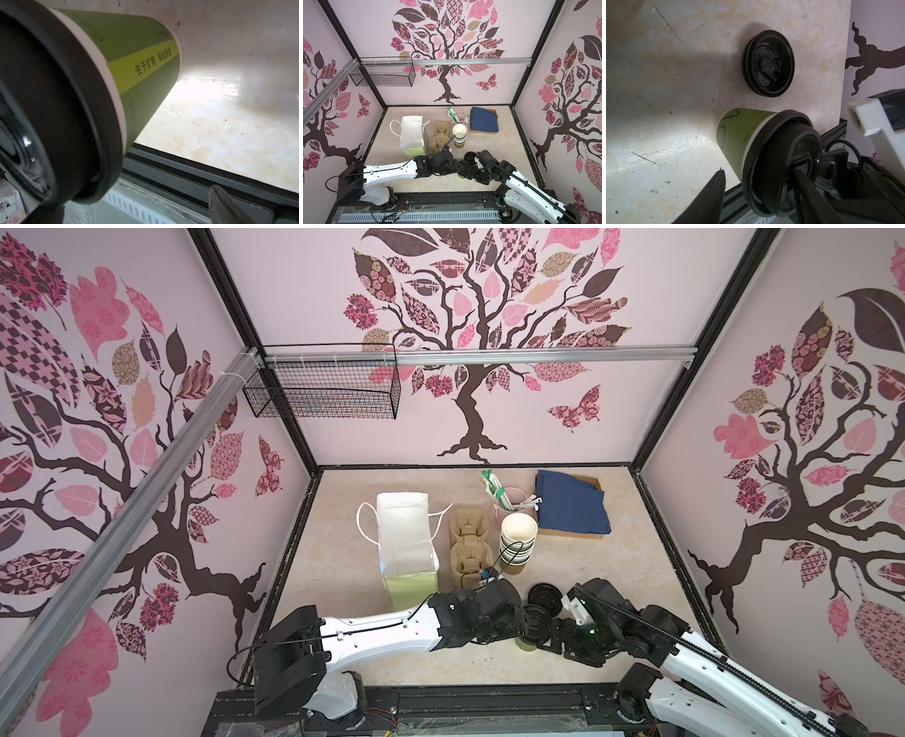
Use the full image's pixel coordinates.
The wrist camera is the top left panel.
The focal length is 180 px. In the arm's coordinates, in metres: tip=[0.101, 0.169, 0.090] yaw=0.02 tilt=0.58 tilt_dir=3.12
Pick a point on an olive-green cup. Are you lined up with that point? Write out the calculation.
Olive-green cup: at (137, 55)
Where the gripper would land: (193, 118)
Offset right in the image ≈ -0.010 m
Offset up in the image ≈ 0.068 m
Image right, in the arm's axes = (cos(yaw), sin(yaw)) = (cos(0.02), sin(0.02)) = (1.000, 0.020)
Image up, in the arm's axes = (-sin(yaw), cos(yaw)) = (-0.020, 1.000)
Move = offset right × image right + offset up × image up = -0.010 × (1.000, 0.020) + 0.068 × (-0.020, 1.000) = (-0.011, 0.068) m
Target = tip + move = (0.101, 0.169) + (-0.011, 0.068) = (0.090, 0.237) m
Distance to move = √((-0.011)² + 0.068²) = 0.069 m
Lined up (within 0.02 m)? 0.069 ≥ 0.02, so no
